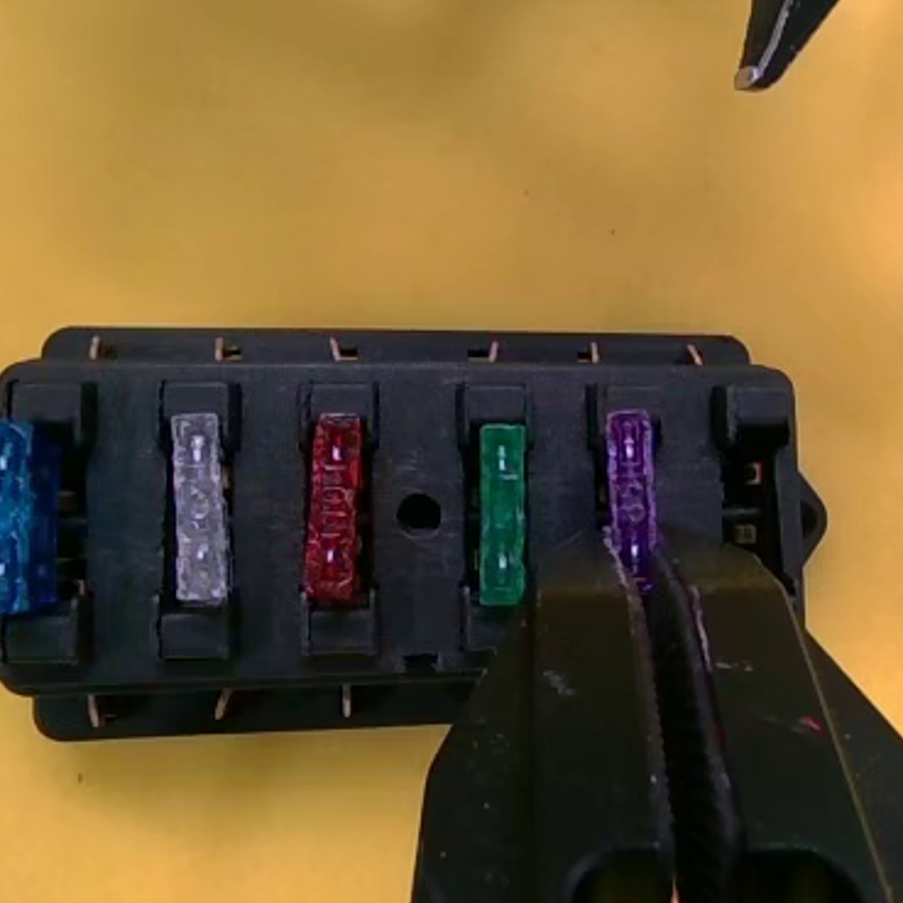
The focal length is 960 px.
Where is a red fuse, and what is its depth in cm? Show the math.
Location: (334, 542)
Endpoints: (332, 603), (336, 415)
Size in pixels = √((336 - 332)² + (603 - 415)²) = 188 px
Real size ≈ 2.1 cm
Depth = focal length × real size / size in pixels = 960 × 2.1 / 188 = 10.7 cm
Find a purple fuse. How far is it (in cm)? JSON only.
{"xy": [632, 478], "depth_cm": 10.9}
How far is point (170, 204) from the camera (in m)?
0.132
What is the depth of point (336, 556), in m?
0.104
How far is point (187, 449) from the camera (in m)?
0.105
